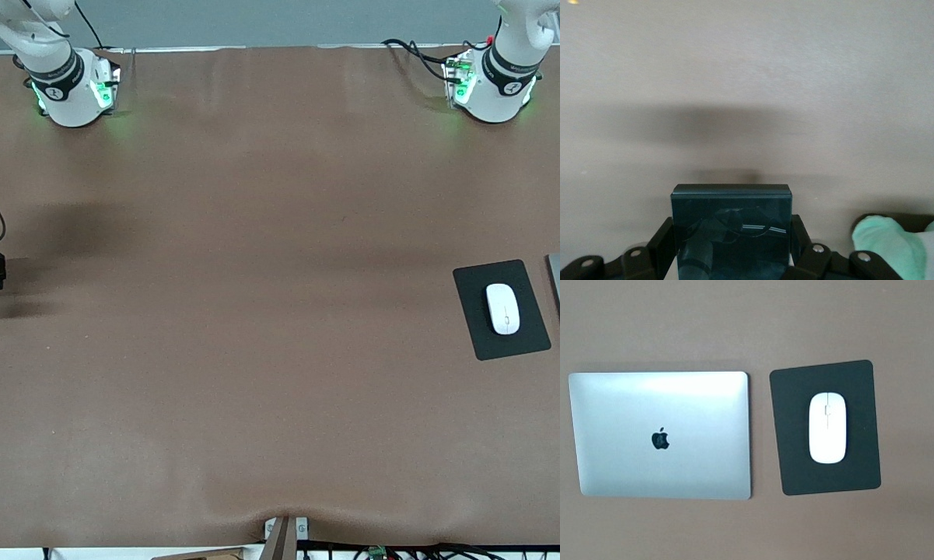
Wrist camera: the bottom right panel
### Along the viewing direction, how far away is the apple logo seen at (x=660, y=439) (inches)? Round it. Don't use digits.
Twenty-six inches.

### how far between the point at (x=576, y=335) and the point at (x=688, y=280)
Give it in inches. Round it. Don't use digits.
Eight inches.

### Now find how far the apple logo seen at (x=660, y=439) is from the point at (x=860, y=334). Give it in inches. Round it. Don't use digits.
Fourteen inches.

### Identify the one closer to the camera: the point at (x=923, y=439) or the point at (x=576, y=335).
The point at (x=923, y=439).

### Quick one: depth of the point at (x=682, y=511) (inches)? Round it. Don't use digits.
Twenty-seven inches.

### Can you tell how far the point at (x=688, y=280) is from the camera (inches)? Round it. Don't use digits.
Twenty-five inches.

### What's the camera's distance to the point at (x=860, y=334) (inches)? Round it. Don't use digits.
Twenty-three inches.

